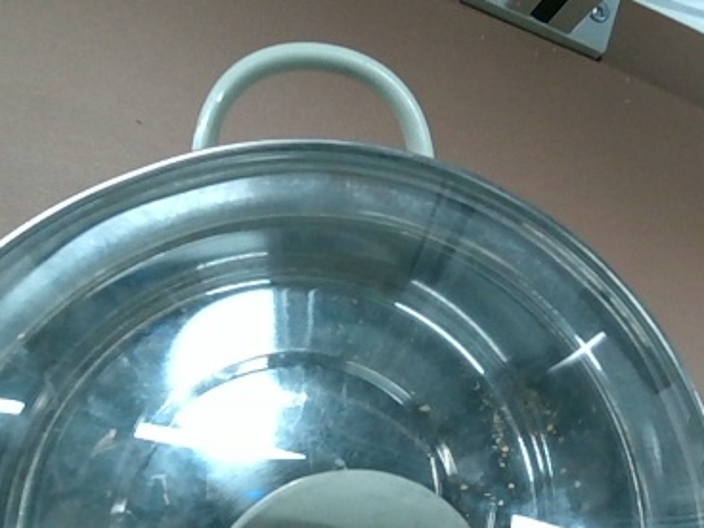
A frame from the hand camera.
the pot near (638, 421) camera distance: 202 millimeters
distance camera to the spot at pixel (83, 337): 198 millimeters
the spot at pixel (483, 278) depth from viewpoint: 205 millimeters
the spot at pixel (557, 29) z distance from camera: 371 millimeters
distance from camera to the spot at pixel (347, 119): 353 millimeters
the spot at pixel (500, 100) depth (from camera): 367 millimeters
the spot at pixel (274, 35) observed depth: 354 millimeters
